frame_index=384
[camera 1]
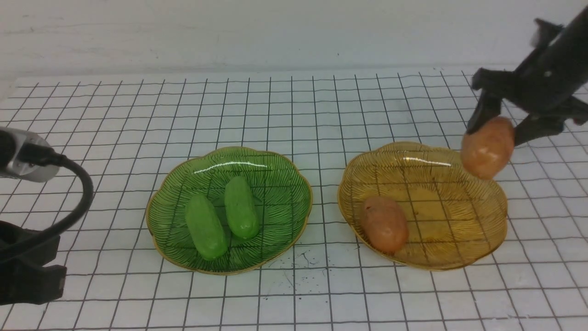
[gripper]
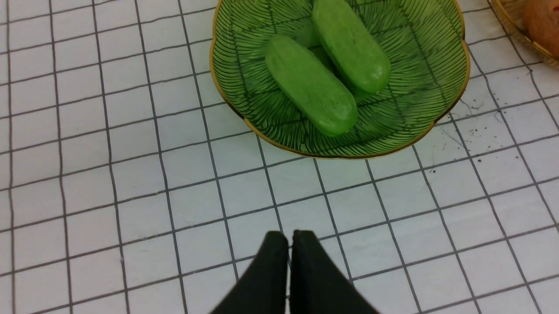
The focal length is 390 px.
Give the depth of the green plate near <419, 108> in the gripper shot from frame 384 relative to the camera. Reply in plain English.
Looking through the camera, the green plate near <419, 108> in the gripper shot from frame 384 is about 38.2 centimeters away.
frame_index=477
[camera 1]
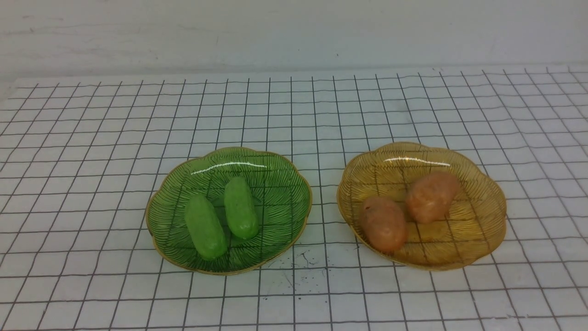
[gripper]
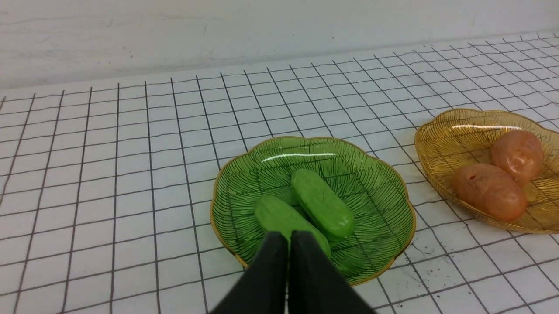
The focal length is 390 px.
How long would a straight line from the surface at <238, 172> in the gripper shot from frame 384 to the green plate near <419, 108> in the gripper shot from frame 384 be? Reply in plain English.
The straight-line distance between the surface at <238, 172> in the gripper shot from frame 384 and the green plate near <419, 108> in the gripper shot from frame 384 is 18.5 centimeters.
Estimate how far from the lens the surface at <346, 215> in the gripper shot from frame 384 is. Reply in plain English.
The distance between the camera and the surface at <346, 215> in the gripper shot from frame 384 comes out to 35.9 centimeters.
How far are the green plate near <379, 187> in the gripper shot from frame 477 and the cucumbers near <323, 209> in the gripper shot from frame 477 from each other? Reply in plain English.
Taking depth into account, the green plate near <379, 187> in the gripper shot from frame 477 and the cucumbers near <323, 209> in the gripper shot from frame 477 are 11.2 centimeters apart.
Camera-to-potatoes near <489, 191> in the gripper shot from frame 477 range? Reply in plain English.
The potatoes near <489, 191> in the gripper shot from frame 477 lies at roughly 47.9 centimeters from the camera.
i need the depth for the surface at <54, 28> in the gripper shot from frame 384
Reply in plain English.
From the lens, the surface at <54, 28> in the gripper shot from frame 384 is about 43.4 centimeters away.
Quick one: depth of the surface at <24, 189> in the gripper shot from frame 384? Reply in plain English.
The estimated depth of the surface at <24, 189> in the gripper shot from frame 384 from the camera is 37.3 centimeters.
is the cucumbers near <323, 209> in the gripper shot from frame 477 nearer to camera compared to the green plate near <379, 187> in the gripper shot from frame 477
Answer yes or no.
Yes.
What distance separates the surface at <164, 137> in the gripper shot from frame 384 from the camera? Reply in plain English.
The surface at <164, 137> in the gripper shot from frame 384 sits 38.8 centimeters from the camera.
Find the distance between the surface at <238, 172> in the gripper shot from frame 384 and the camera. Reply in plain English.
The camera is separated from the surface at <238, 172> in the gripper shot from frame 384 by 37.5 centimeters.
